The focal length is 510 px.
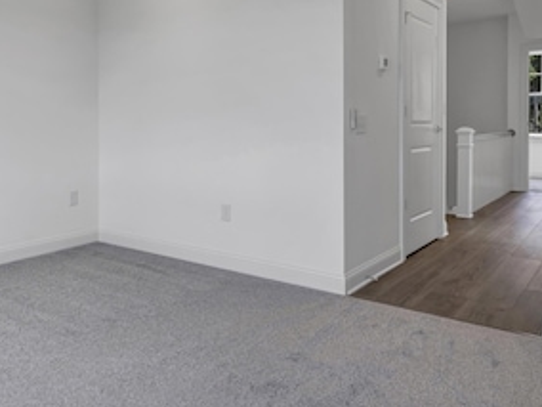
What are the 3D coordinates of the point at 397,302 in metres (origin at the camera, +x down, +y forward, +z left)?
(0.59, 3.40, -0.77)

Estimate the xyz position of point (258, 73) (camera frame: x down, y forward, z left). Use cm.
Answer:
(-95, 357, 10)

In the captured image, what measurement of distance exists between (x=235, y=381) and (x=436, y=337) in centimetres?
115

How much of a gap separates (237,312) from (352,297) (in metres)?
0.79

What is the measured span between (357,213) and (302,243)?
430 mm

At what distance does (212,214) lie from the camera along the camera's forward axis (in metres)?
3.98

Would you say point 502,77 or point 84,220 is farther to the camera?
point 502,77

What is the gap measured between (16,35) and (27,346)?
8.56ft

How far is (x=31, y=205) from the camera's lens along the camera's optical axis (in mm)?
4203

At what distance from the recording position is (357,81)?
342 centimetres

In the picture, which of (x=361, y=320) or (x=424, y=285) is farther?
(x=424, y=285)

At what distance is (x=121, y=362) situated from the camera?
8.18 ft

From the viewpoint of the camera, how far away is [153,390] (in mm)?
2252

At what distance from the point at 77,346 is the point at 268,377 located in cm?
100

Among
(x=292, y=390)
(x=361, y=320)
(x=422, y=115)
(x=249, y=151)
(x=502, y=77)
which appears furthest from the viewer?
(x=502, y=77)

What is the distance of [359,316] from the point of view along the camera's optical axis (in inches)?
123

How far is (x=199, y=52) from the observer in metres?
3.83

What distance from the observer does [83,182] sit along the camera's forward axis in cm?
458

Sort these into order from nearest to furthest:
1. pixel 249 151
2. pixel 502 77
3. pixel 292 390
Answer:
pixel 292 390
pixel 249 151
pixel 502 77

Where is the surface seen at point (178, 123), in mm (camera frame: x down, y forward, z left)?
(-673, 4056, 776)

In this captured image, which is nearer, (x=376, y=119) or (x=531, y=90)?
(x=376, y=119)

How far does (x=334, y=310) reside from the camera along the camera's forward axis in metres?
3.21

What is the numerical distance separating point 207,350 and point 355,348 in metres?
0.74
